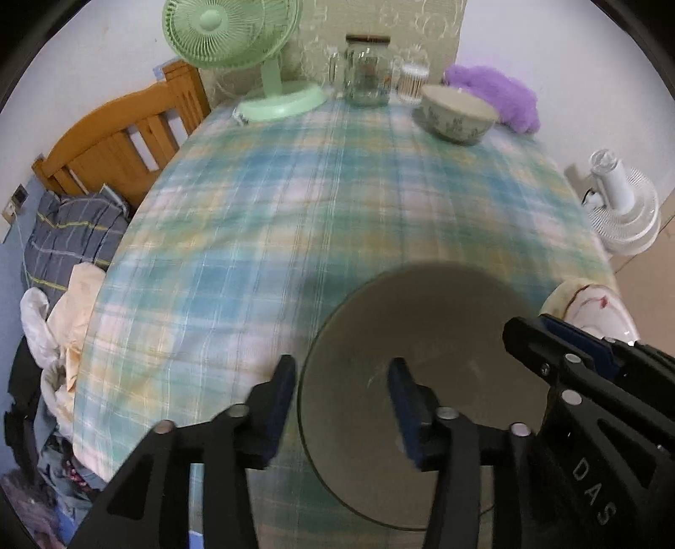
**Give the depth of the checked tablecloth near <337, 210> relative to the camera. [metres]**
About 0.252 m from the camera.

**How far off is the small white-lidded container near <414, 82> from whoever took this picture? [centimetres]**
Around 34.5 cm.

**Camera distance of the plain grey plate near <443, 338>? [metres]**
The camera is 0.132 m from the plain grey plate near <443, 338>.

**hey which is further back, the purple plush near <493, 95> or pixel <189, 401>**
The more distant is the purple plush near <493, 95>.

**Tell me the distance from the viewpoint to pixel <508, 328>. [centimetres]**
Roughly 10.7 cm from the viewpoint.

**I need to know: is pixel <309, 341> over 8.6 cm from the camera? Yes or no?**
yes

